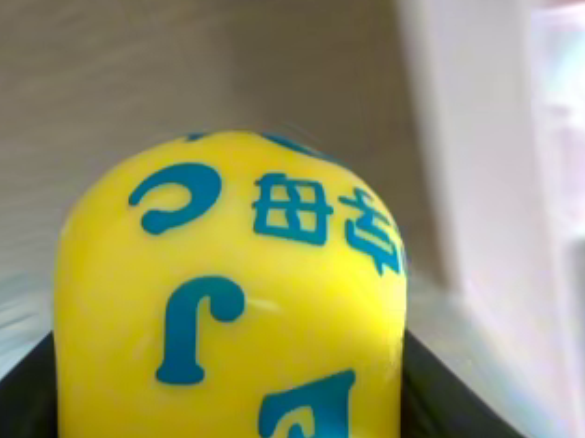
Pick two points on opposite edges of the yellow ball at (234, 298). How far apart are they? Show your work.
Actual size ≈ 4.4 cm
Edge pixels: (54, 298), (405, 298)
Apparent size = 405 - 54 = 351 px
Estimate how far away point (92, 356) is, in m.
0.070
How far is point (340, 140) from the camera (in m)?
0.253
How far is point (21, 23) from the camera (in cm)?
23.7
